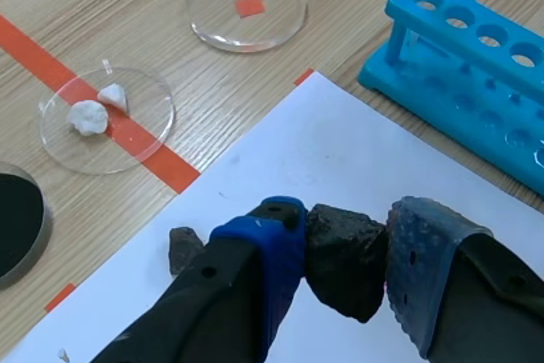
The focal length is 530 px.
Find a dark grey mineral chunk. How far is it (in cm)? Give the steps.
Position in the image: (346, 243)
Edge pixels: (344, 315), (348, 211)
Apparent size = sqrt((348 - 344)^2 + (315 - 211)^2) = 104 px
Real size: about 2.9 cm
Distance = focal length * real size / apparent size = 530 * 2.9 / 104 = 14.8 cm
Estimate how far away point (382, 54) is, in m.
0.368
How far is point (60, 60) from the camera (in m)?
0.384
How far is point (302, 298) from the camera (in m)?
0.299
